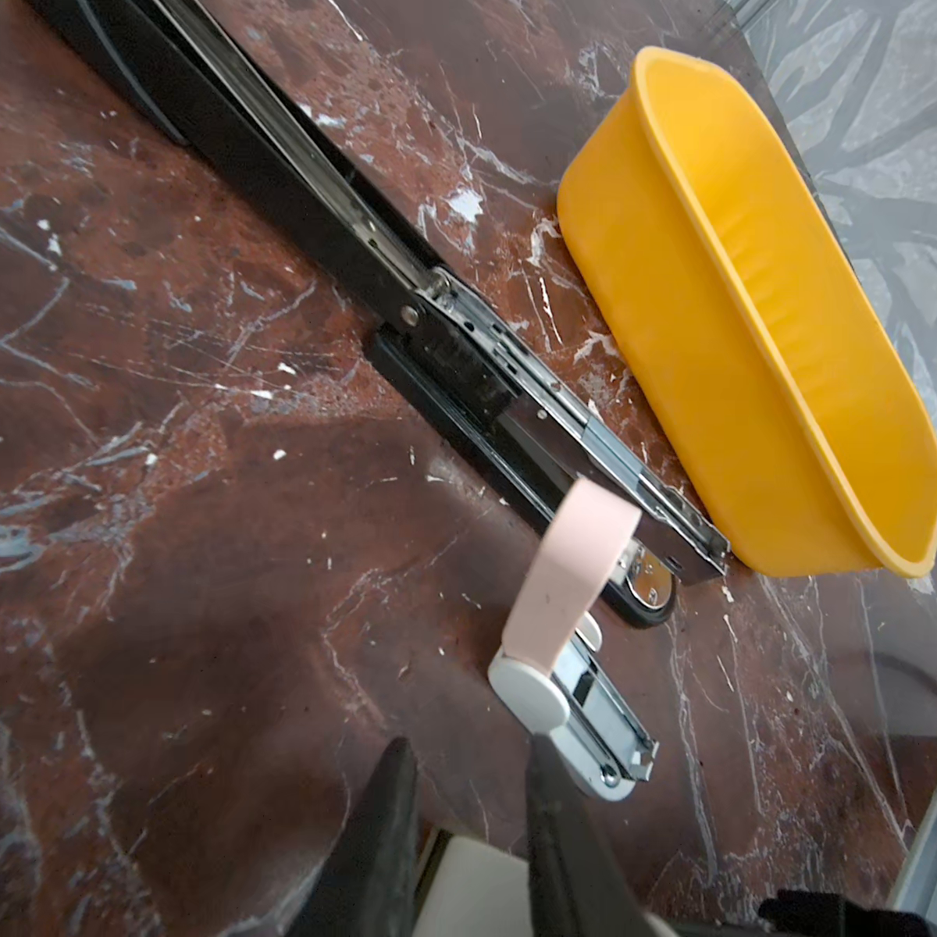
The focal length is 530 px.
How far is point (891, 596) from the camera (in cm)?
35.9
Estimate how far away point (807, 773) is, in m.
0.24
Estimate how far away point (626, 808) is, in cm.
17.8
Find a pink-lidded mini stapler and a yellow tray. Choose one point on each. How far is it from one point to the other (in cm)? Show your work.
Pink-lidded mini stapler: at (549, 681), depth ≈ 14.3 cm
Yellow tray: at (752, 343), depth ≈ 20.5 cm
Gap across the image ≈ 13.3 cm
Depth gap = 20.5 - 14.3 = 6.2 cm
Straight-line distance = √(gap across the image² + depth gap²) = √(13.3² + 6.2²) = 14.7 cm
